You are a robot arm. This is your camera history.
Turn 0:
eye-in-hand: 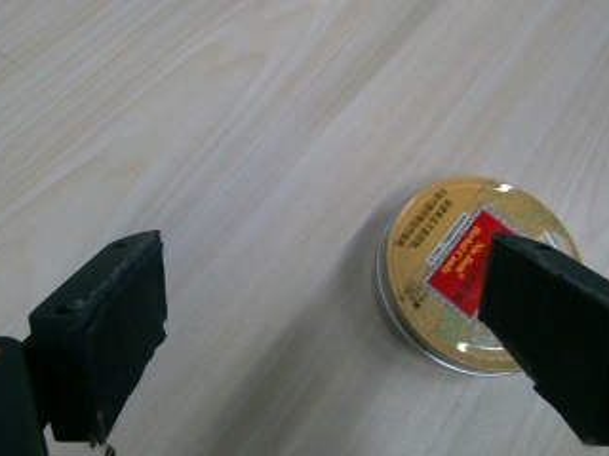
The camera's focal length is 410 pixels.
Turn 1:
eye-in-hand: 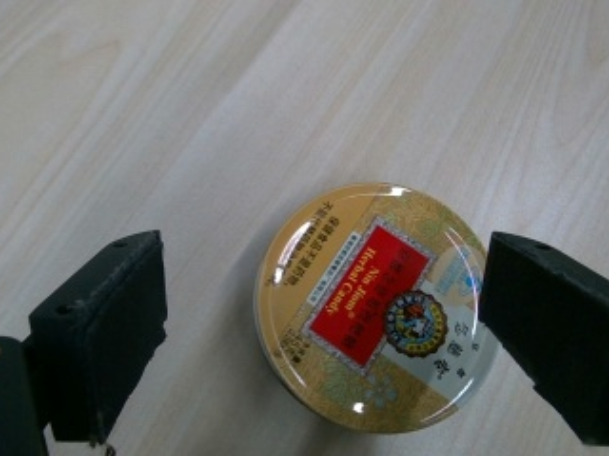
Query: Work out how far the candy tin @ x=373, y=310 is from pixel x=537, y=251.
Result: 4.7 cm
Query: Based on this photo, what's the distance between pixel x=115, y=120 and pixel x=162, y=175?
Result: 2.9 cm
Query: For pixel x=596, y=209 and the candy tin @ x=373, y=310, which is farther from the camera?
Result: pixel x=596, y=209
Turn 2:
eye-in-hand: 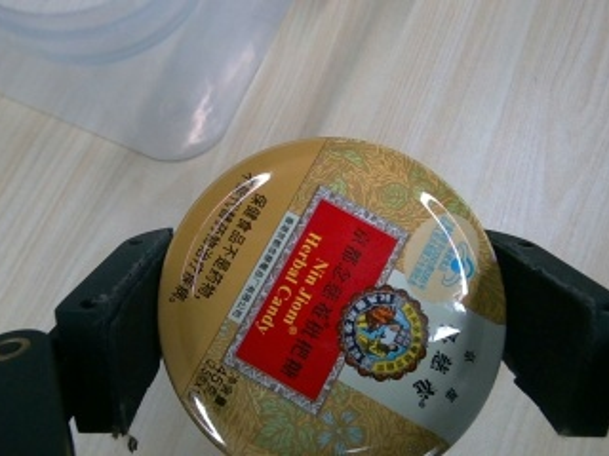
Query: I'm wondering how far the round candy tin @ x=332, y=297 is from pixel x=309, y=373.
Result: 1.5 cm
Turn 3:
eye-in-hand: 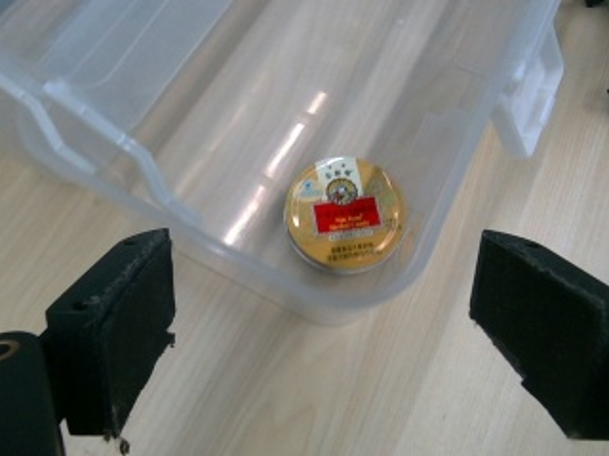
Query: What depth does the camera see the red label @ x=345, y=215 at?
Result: 23.9 cm
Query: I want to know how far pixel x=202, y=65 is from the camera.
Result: 31.3 cm
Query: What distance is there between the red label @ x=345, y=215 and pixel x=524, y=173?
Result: 13.3 cm
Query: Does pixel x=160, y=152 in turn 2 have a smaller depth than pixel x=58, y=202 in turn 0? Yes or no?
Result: no
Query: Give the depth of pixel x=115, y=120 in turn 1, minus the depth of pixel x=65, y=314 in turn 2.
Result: 8.9 cm
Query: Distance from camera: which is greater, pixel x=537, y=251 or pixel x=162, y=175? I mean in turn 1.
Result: pixel x=162, y=175
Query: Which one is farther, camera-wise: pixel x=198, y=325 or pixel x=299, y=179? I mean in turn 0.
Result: pixel x=299, y=179
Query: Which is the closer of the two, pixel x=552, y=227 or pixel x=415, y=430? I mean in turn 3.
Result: pixel x=415, y=430
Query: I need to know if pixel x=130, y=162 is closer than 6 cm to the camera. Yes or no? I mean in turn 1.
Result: no
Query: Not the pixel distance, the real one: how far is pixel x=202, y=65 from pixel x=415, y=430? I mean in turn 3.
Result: 28.6 cm
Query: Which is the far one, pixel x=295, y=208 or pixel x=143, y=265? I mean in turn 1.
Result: pixel x=295, y=208
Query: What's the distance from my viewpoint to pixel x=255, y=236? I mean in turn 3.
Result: 26.4 cm
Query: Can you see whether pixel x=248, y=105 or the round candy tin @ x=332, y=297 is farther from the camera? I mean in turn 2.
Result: pixel x=248, y=105
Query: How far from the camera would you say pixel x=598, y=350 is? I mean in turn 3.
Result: 6.8 cm
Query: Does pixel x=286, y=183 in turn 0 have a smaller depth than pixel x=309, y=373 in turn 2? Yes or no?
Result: no
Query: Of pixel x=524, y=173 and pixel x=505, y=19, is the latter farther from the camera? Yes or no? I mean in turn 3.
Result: yes
